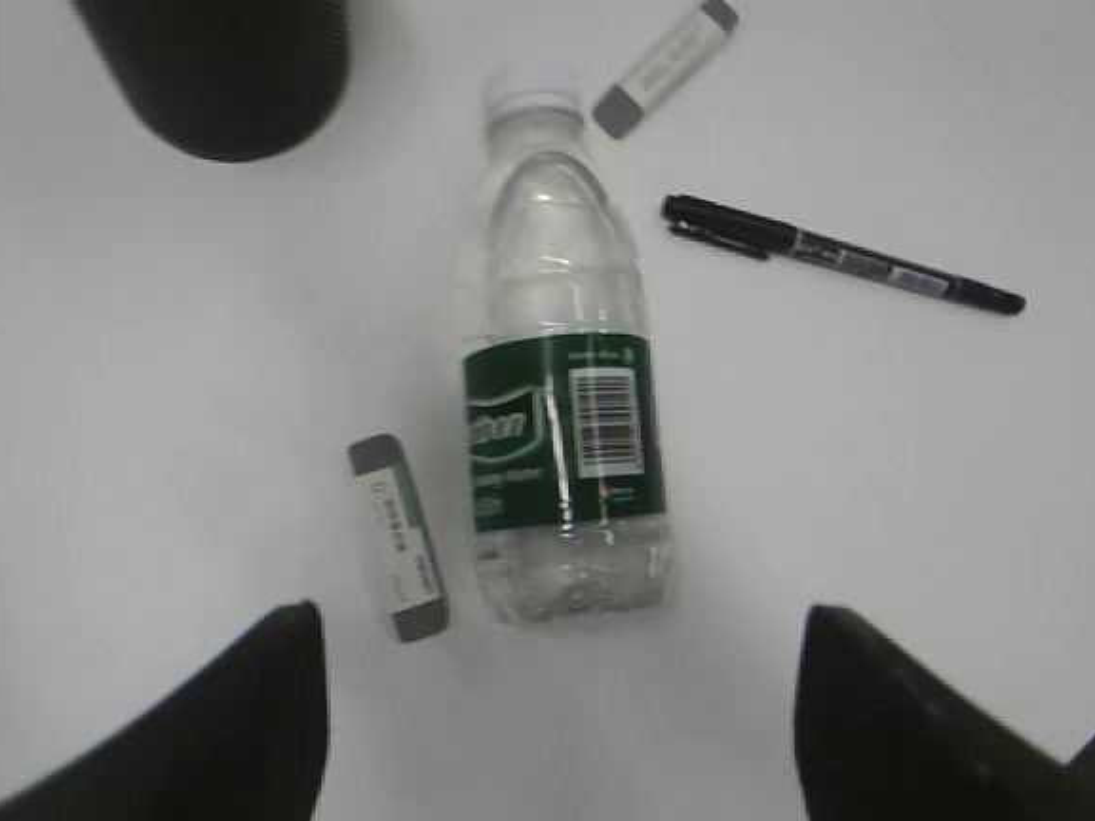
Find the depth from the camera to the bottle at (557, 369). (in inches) The depth is 10.1 inches.
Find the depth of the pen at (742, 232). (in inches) The depth is 12.9 inches.
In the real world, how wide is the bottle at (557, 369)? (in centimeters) About 5.2 centimeters across.
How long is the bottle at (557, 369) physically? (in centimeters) 16.8 centimeters end to end.
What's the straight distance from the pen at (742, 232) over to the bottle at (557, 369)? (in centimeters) That's roughly 11.0 centimeters.
